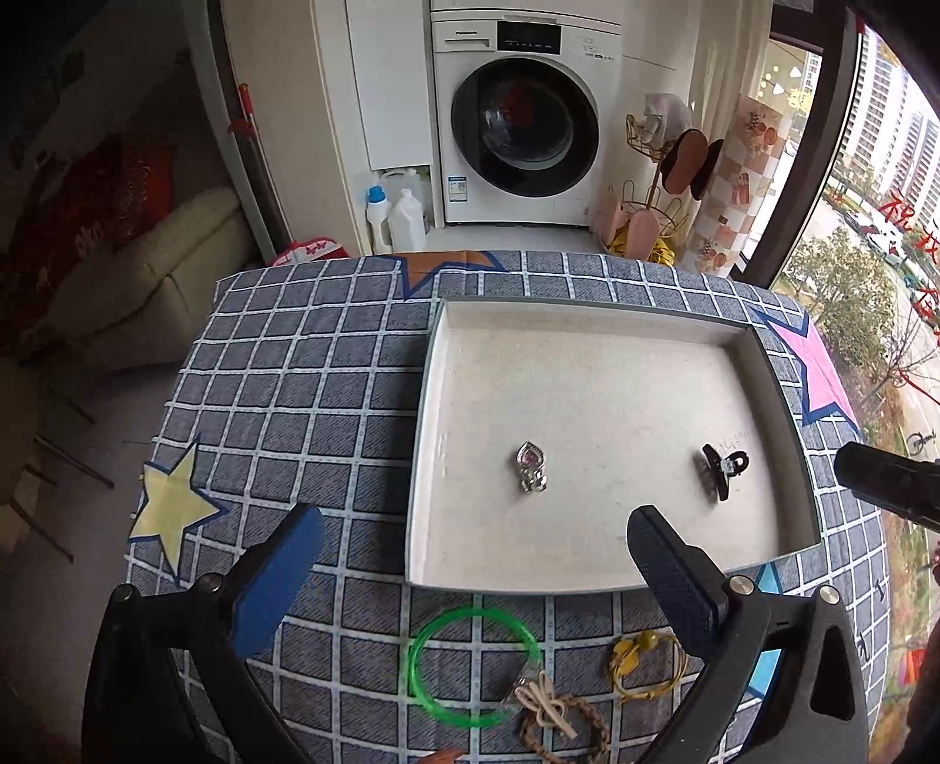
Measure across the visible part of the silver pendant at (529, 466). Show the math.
Actual size ≈ 3.3 cm
Endpoints: (527, 441), (532, 492)
Size in the image = √((532 − 527)² + (492 − 441)²) = 51 px
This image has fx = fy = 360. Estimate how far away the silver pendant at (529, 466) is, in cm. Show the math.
Depth = focal length × actual size / size in the image = 360 × 3.3 / 51 = 23.3 cm
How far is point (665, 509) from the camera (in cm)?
21.2
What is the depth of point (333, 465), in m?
0.240
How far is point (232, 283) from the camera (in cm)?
36.2
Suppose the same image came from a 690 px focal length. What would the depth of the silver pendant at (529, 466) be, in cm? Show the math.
Depth = focal length × actual size / size in the image = 690 × 3.3 / 51 = 44.6 cm
